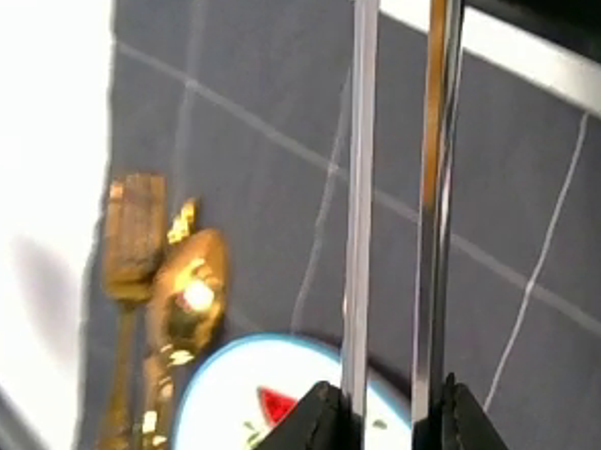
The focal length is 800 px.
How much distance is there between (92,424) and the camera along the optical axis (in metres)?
0.514

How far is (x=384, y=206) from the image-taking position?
0.288 meters

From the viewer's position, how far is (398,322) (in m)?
0.289

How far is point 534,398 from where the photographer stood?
245 millimetres

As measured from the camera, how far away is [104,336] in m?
0.477

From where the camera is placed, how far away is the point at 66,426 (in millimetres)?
559

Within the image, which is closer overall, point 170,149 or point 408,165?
point 408,165

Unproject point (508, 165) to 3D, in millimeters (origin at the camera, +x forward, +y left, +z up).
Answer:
(244, -64, 18)

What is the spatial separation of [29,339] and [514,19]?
1.477 feet

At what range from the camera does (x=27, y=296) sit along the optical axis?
1.879 feet

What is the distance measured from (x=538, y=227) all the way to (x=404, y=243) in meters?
0.058

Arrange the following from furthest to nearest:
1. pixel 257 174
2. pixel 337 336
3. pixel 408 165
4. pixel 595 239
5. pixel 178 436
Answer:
1. pixel 178 436
2. pixel 257 174
3. pixel 337 336
4. pixel 408 165
5. pixel 595 239

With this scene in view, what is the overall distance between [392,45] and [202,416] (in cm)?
20.1

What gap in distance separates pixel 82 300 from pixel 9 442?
0.194 metres

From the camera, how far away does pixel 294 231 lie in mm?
330

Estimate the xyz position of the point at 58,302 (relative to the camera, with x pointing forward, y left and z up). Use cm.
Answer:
(53.2, 15.1, -5.0)

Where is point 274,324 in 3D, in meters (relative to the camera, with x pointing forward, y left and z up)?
(0.350, 0.011, -0.044)

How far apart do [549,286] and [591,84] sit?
0.061m

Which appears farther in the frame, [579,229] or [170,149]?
[170,149]

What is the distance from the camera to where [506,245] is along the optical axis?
248 mm

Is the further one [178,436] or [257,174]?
[178,436]

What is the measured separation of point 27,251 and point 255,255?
25.8cm

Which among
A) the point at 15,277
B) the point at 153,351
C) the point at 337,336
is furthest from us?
the point at 15,277
